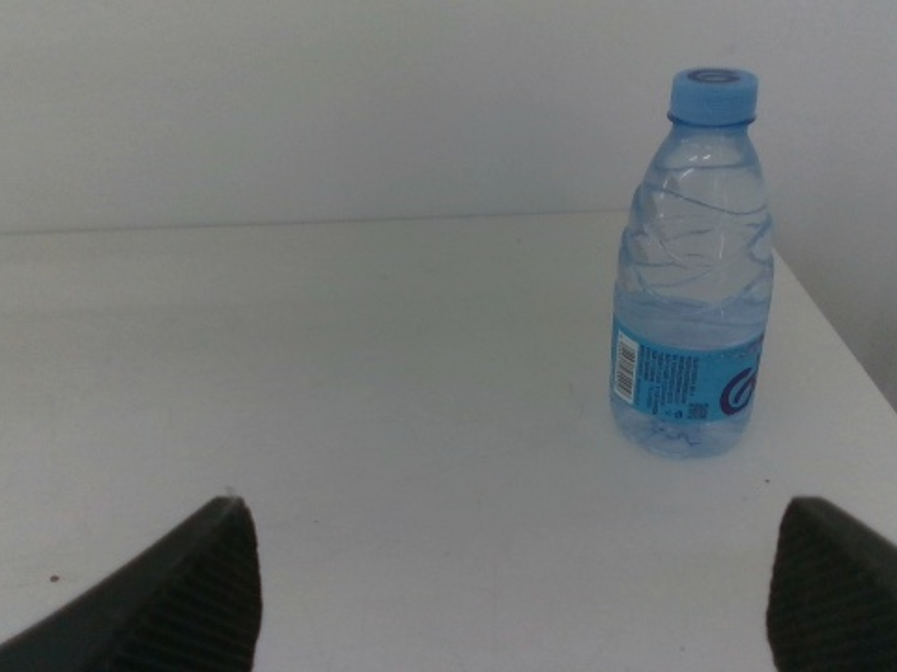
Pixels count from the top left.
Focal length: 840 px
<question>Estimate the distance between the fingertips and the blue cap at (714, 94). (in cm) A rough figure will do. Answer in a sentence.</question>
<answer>The gap between the jaw tips and the blue cap at (714, 94) is about 24 centimeters.</answer>
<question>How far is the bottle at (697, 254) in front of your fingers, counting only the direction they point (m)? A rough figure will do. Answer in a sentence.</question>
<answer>Depth-wise, along the approach, the bottle at (697, 254) lies in front of the fingers by 0.23 meters.</answer>
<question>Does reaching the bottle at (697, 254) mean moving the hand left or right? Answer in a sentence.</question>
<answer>The bottle at (697, 254) is positioned to the gripper's right.</answer>
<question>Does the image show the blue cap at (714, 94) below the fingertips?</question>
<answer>No.</answer>
